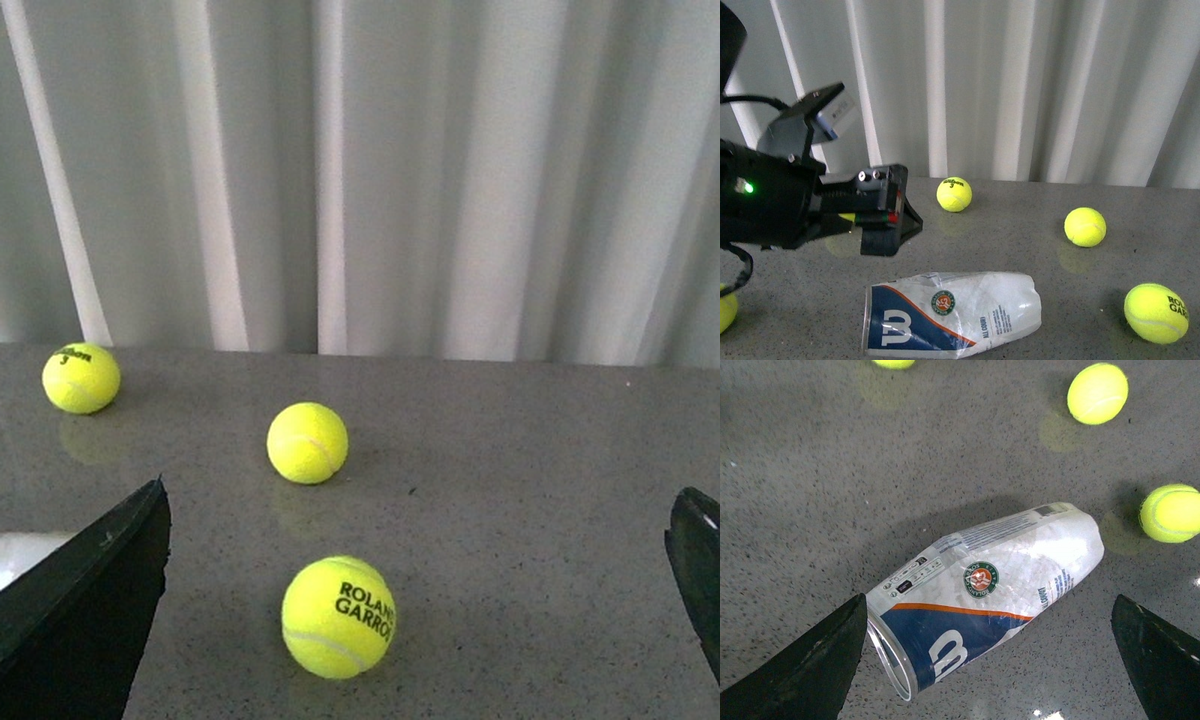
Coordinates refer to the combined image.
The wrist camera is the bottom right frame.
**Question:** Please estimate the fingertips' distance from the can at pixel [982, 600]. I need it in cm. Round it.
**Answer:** roughly 10 centimetres

